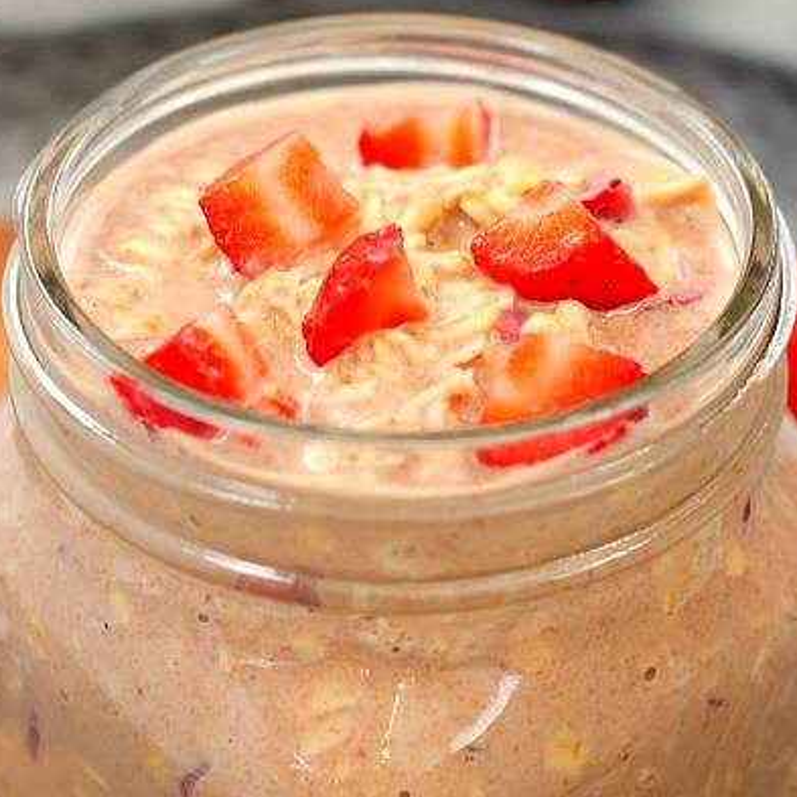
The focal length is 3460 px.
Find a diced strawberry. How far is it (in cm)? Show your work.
Pixel: (558, 252)
Edge pixels: (485, 226), (656, 291)
Size in the image = √((656 - 485)² + (291 - 226)²) = 183 px
Real size ≈ 1.8 cm
Distance = focal length × real size / size in the image = 3460 × 1.8 / 183 = 34.0 cm
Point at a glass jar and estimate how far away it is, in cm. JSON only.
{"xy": [400, 641], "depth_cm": 32.8}
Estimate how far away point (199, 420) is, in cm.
32.1
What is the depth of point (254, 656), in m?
0.330
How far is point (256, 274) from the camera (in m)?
0.349
